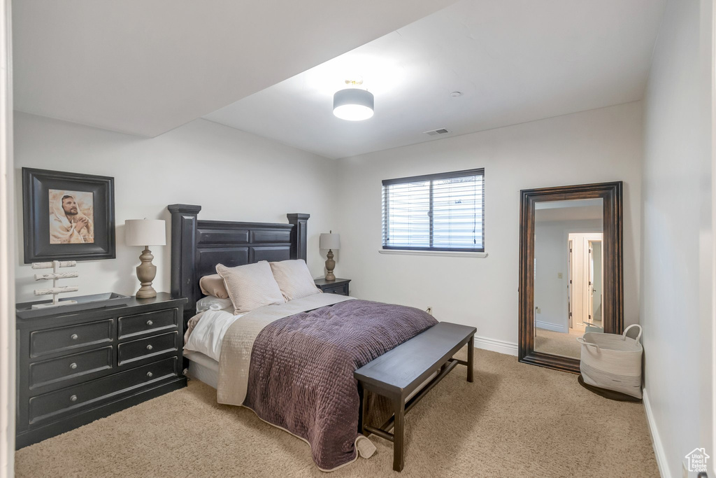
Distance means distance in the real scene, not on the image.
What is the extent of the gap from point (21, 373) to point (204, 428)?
1.15 m

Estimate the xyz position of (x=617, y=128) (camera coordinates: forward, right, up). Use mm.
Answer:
(3041, 2376, 1011)

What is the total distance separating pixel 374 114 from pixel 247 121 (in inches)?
53.0

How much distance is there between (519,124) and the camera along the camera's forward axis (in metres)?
3.55

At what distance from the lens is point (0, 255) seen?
1.59ft

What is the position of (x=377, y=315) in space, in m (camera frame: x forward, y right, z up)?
(2.81, 0.16, -0.64)

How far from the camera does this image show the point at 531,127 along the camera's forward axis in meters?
3.49

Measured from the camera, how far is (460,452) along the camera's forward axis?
2.00 meters

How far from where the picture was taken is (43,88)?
2045mm

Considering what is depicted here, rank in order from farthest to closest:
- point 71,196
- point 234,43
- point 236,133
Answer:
point 236,133
point 71,196
point 234,43

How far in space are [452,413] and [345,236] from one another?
10.0 ft

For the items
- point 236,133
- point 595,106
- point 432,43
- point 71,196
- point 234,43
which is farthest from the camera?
point 236,133

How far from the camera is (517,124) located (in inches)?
140

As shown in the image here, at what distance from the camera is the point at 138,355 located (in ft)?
8.41

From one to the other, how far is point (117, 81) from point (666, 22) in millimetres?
3098

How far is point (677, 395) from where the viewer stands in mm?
1481

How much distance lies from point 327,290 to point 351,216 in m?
1.23

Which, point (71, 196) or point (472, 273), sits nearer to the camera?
point (71, 196)

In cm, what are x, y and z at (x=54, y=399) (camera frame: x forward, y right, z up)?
(217, -198, -105)

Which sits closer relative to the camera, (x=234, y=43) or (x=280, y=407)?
(x=234, y=43)

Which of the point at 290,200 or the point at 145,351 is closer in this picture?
the point at 145,351

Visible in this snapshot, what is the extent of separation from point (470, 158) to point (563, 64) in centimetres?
158

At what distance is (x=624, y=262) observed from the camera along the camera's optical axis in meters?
2.99
